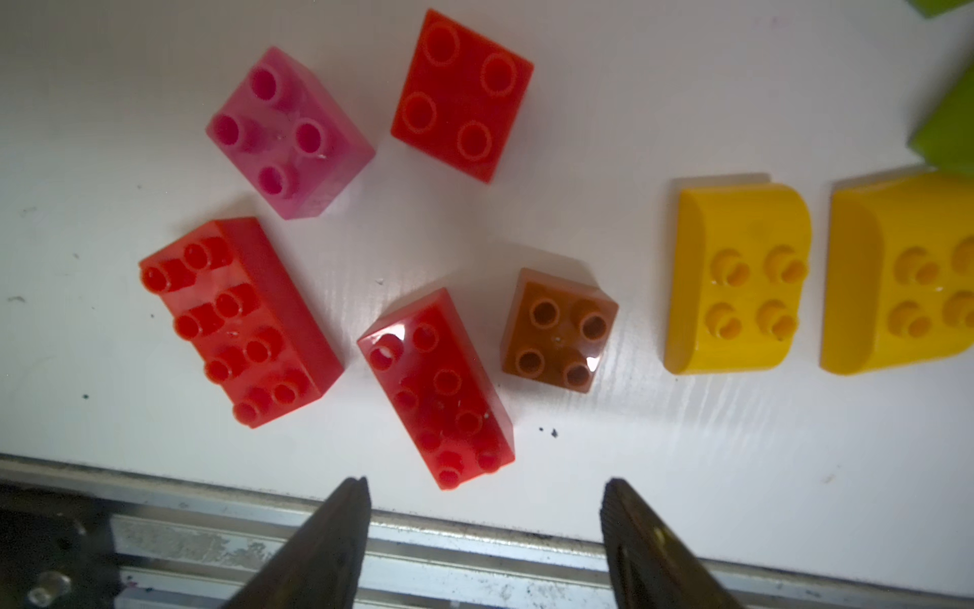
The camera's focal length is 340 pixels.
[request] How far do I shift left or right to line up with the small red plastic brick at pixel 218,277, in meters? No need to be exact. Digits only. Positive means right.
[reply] -0.09
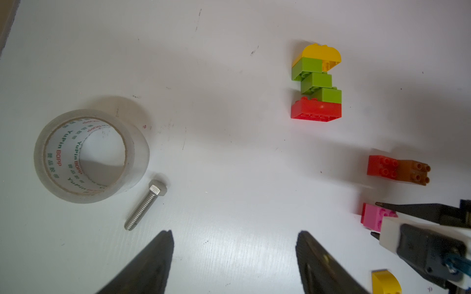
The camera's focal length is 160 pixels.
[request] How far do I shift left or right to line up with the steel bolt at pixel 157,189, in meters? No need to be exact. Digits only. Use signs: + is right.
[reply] -0.10
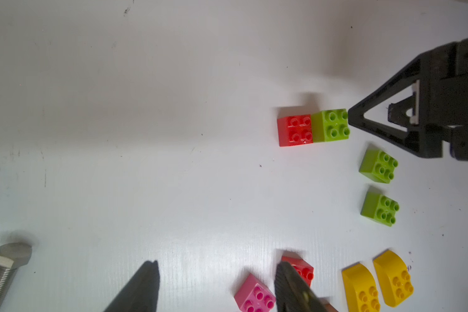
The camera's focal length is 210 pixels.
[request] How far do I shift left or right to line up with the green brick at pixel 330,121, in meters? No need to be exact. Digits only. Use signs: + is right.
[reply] +0.12
